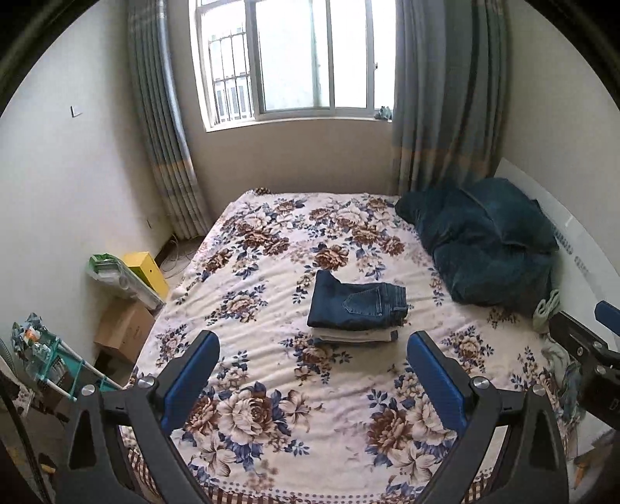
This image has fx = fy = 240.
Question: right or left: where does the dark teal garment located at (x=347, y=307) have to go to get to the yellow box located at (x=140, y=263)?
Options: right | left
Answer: left

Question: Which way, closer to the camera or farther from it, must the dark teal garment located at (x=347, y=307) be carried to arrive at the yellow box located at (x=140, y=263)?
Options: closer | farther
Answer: farther

